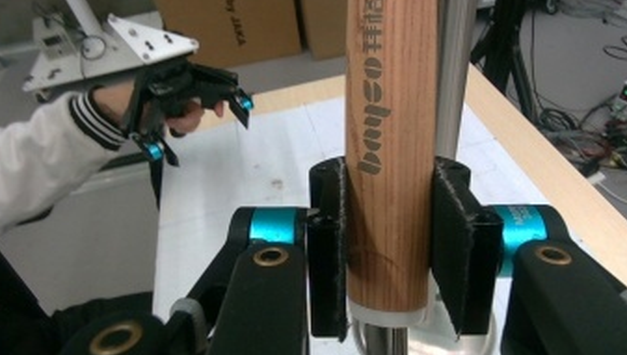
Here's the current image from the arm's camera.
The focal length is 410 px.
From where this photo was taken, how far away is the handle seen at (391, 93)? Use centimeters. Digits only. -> 8.6
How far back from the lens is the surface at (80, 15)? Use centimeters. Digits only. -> 217.7
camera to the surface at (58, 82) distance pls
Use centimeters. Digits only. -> 209.1
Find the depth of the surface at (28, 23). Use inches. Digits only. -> 100.1
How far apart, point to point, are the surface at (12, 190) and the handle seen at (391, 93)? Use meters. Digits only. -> 0.625
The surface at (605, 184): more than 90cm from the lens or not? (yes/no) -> Yes
